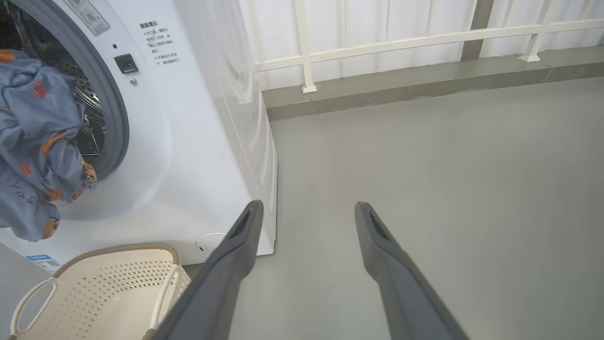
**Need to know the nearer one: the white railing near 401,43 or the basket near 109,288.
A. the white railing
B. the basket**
B

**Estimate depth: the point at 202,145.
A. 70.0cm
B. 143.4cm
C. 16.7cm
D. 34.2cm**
D

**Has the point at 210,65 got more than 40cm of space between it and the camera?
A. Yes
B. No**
B

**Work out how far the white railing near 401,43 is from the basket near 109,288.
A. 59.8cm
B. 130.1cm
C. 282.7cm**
B

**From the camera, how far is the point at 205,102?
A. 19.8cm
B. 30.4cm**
B

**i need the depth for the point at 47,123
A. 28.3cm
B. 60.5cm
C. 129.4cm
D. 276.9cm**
A

